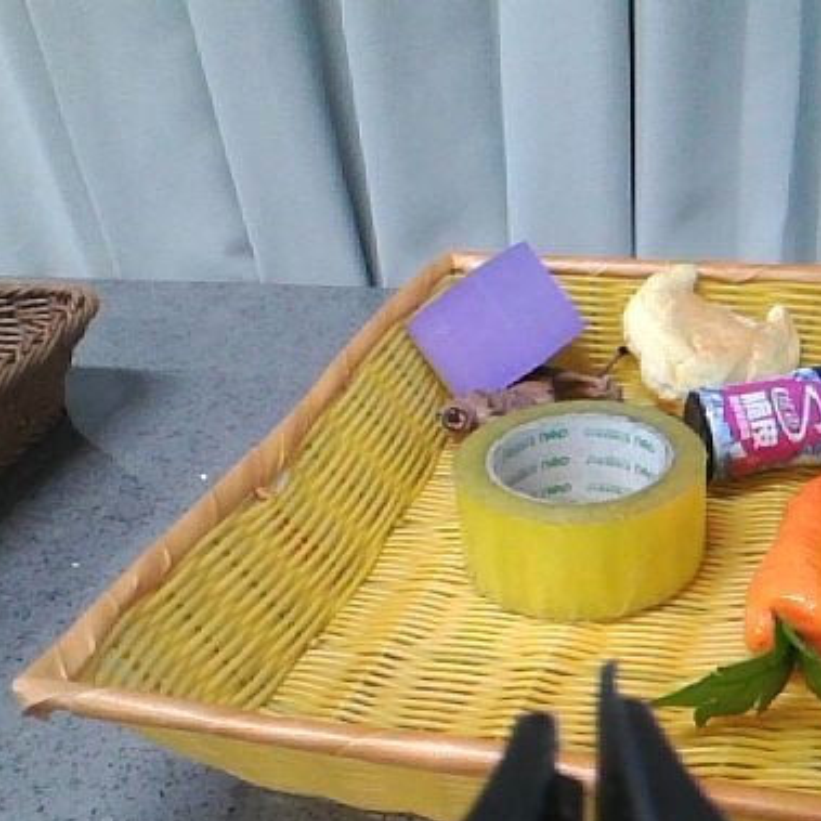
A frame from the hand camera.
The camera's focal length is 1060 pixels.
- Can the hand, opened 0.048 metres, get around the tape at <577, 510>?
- no
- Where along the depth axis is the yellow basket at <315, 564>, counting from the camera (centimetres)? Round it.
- roughly 46 centimetres
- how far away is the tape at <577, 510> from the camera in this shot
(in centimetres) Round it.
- roughly 43 centimetres
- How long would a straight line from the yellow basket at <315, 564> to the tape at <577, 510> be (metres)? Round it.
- roughly 0.12 metres
